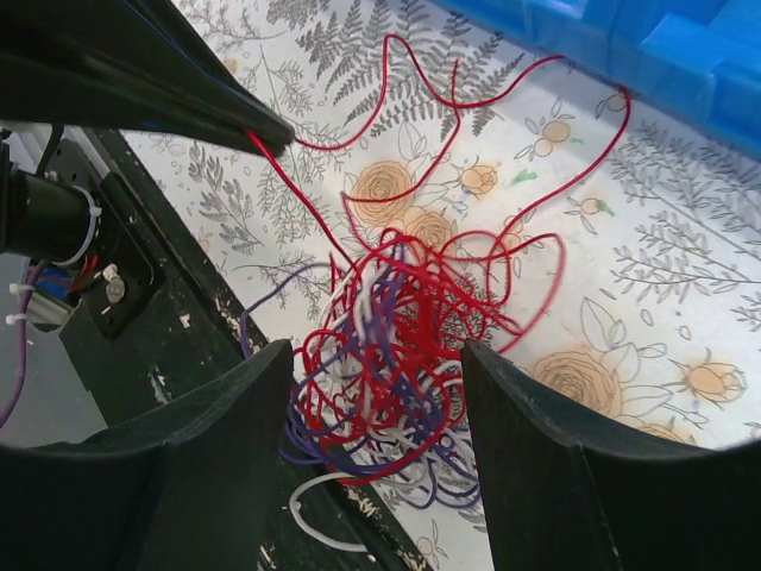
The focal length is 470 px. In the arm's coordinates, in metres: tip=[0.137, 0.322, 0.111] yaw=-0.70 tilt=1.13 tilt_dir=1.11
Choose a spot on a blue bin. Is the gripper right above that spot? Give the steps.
Blue bin: at (687, 54)
Going straight down, the gripper lands at: (465, 364)
Error right in the image ≈ 0.101 m
Error up in the image ≈ 0.103 m
Image right, in the arm's axes = (cos(yaw), sin(yaw)) = (cos(-0.70), sin(-0.70)) = (0.765, -0.644)
Image up, in the arm's axes = (-sin(yaw), cos(yaw)) = (0.644, 0.765)
Move = error right × image right + error up × image up = 0.101 × (0.765, -0.644) + 0.103 × (0.644, 0.765) = (0.144, 0.014) m
Goal = tip + move = (0.137, 0.322) + (0.144, 0.014) = (0.281, 0.336) m
Distance to move = √(0.144² + 0.014²) = 0.145 m
Lined up (within 0.02 m)? 0.145 ≥ 0.02, so no
